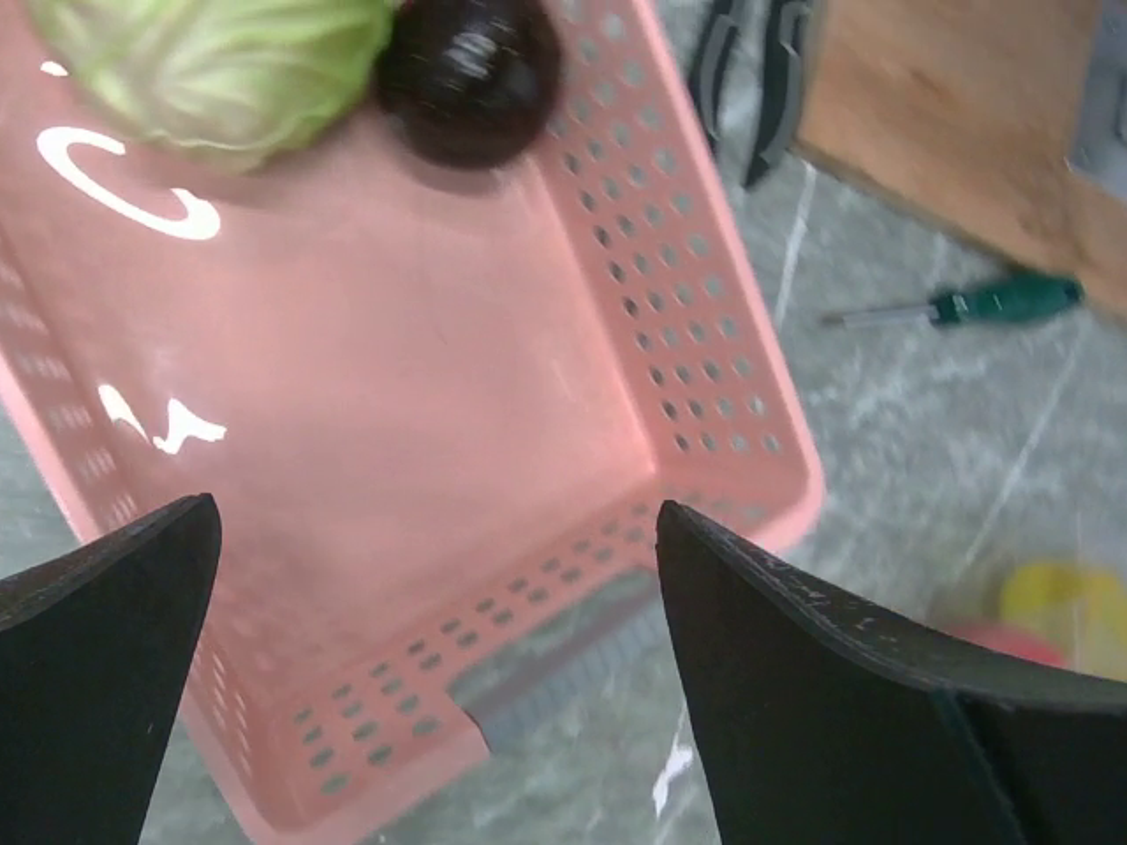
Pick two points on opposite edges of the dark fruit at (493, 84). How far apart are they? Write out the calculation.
True span ≈ 6.0 cm
Edges: (377, 84), (560, 84)
Apparent span = 560 − 377 = 183 px
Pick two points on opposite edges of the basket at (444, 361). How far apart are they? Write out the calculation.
True span ≈ 20.9 cm
Edges: (27, 444), (679, 80)
Apparent span = √((679 − 27)² + (444 − 80)²) = 747 px
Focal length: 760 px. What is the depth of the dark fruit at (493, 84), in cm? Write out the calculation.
Distance from the camera = focal length × true span ÷ apparent span = 760 × 6.0 ÷ 183 = 24.9 cm
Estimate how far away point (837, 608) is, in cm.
9.2
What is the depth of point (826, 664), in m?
0.08
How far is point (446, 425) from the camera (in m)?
0.29
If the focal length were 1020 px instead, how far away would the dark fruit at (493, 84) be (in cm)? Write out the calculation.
Distance from the camera = focal length × true span ÷ apparent span = 1020 × 6.0 ÷ 183 = 33.4 cm
